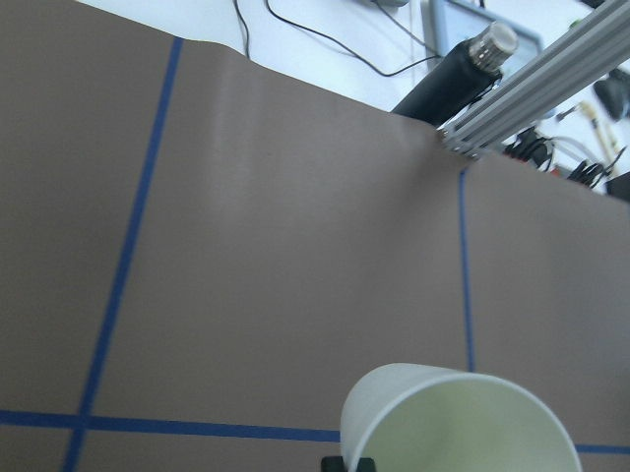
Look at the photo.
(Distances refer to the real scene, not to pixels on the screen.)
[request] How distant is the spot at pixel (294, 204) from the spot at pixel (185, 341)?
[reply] They're about 18.5 cm apart.
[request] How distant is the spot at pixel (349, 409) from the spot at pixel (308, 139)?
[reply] They're about 37.7 cm apart.
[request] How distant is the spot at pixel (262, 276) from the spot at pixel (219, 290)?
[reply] They're about 4.6 cm apart.
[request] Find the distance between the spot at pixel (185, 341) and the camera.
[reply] Its depth is about 40.1 cm.
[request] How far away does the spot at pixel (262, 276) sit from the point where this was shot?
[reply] Around 45.4 cm.
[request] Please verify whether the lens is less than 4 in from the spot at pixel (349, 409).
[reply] no
